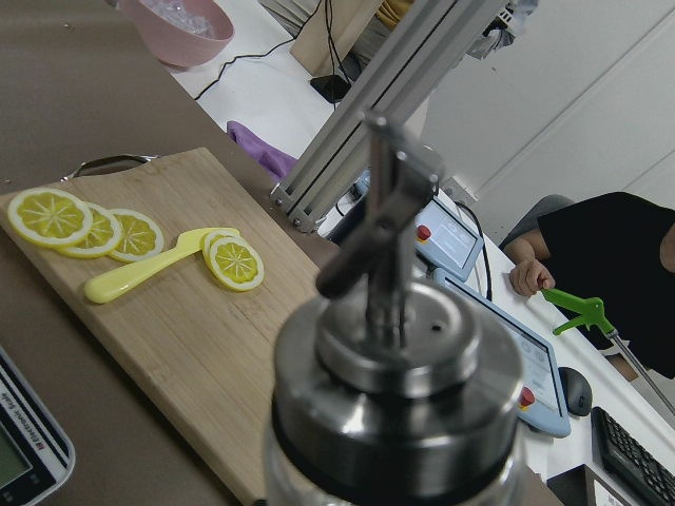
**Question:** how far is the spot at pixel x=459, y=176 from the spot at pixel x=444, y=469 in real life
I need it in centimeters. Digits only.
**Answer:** 239.5

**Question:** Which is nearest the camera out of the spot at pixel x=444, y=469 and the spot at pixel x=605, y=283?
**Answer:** spot at pixel x=444, y=469

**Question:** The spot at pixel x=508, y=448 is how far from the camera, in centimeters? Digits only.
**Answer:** 15.7

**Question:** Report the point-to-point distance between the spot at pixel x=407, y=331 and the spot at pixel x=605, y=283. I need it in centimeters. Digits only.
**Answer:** 130.4

